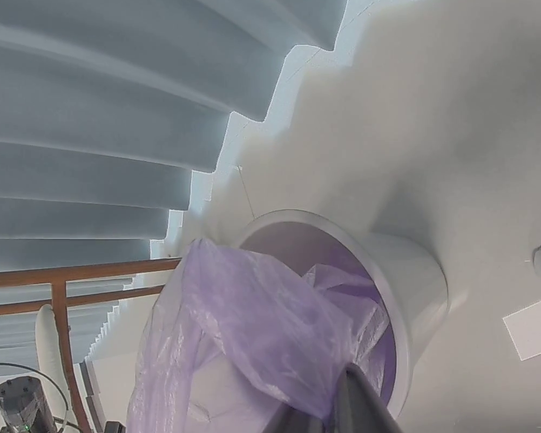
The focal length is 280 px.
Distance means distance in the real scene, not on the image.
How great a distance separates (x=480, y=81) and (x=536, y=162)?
0.144 meters

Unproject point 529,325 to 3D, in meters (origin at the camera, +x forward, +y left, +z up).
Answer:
(0.243, -0.325, -0.142)

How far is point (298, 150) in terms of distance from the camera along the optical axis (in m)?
0.554

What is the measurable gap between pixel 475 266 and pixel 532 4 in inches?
15.98

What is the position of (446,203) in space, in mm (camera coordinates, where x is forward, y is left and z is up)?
(343, -246, 20)

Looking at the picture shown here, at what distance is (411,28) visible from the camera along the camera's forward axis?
381mm

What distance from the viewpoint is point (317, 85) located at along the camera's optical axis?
20.79 inches

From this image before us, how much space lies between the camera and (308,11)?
1.345ft

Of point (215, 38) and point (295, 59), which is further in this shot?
point (295, 59)

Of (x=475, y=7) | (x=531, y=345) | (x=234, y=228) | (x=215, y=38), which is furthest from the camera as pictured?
(x=234, y=228)

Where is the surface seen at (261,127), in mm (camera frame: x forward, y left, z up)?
(643, 26, 206)

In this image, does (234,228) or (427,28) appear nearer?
(427,28)

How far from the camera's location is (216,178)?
2.516 ft

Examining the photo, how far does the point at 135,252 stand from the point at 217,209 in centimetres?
43.4

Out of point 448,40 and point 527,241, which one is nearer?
point 527,241

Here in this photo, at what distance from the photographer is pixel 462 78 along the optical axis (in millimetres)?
322

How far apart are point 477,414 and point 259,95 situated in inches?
27.34

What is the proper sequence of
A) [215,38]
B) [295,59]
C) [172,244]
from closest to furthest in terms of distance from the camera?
[215,38] < [295,59] < [172,244]

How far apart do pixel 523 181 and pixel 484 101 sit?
12.7 centimetres

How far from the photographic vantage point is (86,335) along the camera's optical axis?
1841 mm

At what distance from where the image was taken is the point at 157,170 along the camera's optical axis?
72.6cm

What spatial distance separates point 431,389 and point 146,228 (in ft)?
2.885

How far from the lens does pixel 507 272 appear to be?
27.3cm
